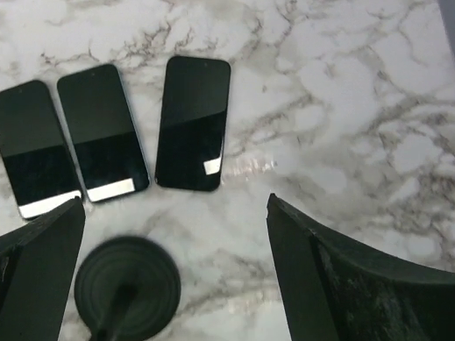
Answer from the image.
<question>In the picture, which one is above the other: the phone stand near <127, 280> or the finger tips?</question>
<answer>The finger tips</answer>
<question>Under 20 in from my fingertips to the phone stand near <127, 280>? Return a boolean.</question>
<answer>True</answer>
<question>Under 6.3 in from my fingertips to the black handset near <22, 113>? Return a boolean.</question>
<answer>False</answer>
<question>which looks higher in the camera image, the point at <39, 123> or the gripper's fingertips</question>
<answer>The point at <39, 123></answer>
